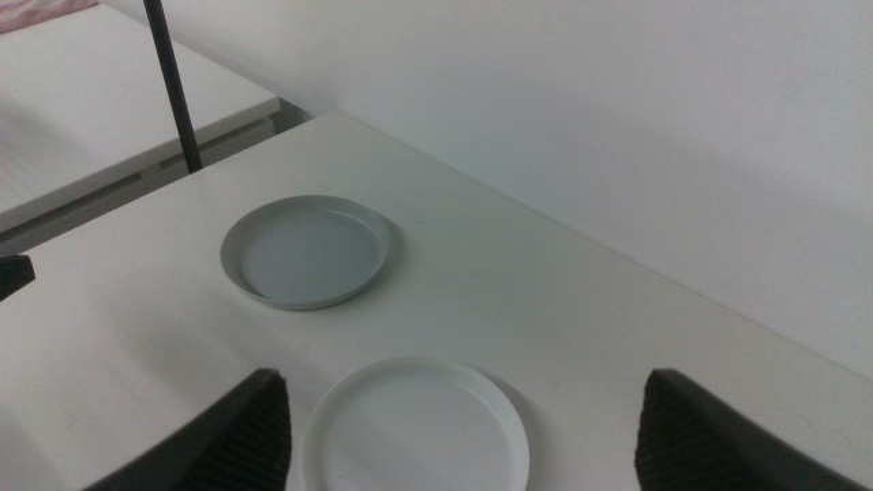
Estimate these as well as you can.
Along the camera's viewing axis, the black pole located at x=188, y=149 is 83.0 cm out.
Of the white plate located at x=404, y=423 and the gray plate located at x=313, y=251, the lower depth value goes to the white plate.
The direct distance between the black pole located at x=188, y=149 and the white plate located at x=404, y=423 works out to 51.1 cm.
